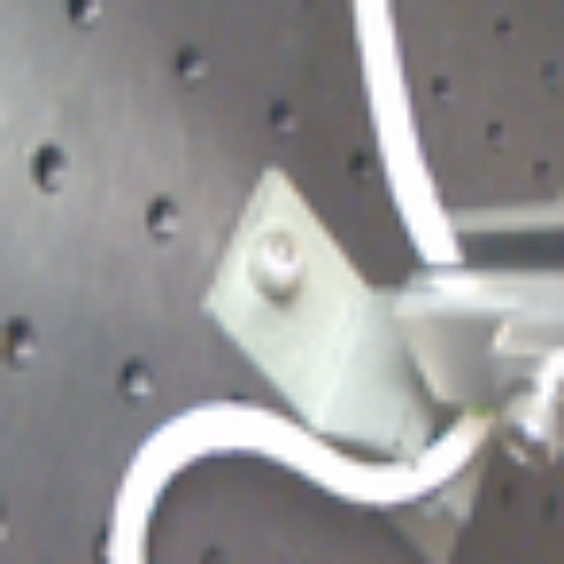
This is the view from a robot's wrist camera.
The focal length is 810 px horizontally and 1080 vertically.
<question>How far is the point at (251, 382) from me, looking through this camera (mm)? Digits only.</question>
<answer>168</answer>
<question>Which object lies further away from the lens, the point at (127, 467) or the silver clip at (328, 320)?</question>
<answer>silver clip at (328, 320)</answer>
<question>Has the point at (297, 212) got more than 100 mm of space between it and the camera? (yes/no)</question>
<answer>Yes.</answer>
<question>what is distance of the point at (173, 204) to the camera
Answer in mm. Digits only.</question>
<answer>158</answer>
